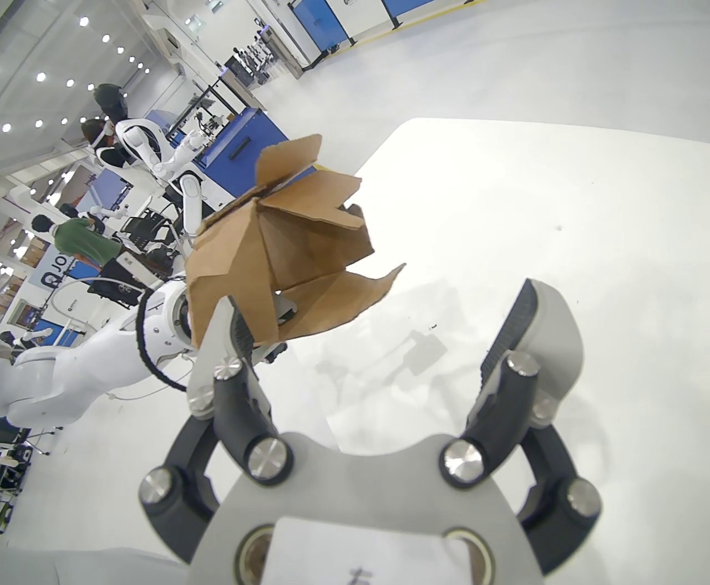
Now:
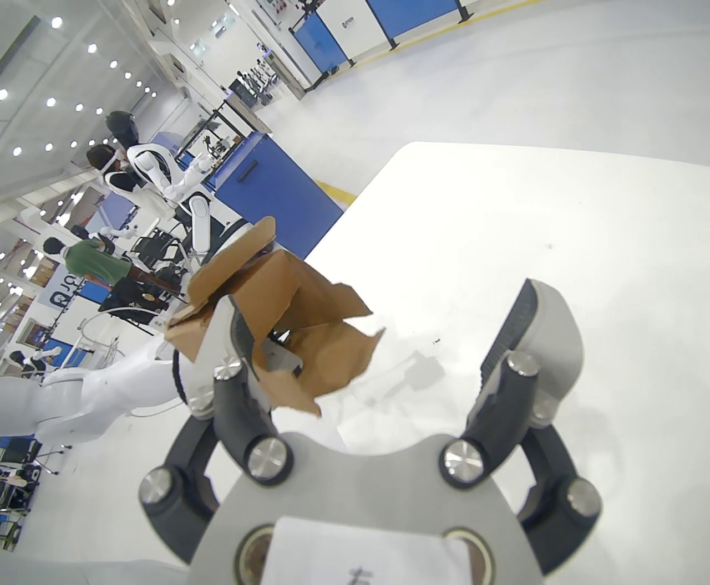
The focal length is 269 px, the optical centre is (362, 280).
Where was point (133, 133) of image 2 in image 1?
[123, 107]
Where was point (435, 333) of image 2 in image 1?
[434, 316]
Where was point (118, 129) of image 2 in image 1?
[107, 102]
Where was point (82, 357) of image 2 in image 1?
[73, 338]
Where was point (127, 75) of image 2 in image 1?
[120, 50]
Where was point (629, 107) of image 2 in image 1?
[636, 95]
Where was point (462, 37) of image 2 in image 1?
[466, 18]
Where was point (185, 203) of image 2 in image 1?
[176, 181]
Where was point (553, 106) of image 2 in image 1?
[559, 91]
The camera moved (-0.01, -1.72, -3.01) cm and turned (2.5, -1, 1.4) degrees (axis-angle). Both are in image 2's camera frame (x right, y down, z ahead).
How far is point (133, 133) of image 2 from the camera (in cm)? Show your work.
Match in image 1: (123, 107)
Lens distortion: too large to triangulate
Depth: about 191.7 cm
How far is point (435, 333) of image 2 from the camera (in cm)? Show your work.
Match in image 1: (434, 316)
Lens distortion: small
Without the rotation = (434, 316) rotated by (-2.5, 1, -1.4) degrees = (441, 326)
Parallax in y = 326 - 333 = -7 px, too small to triangulate
Depth: about 40.3 cm
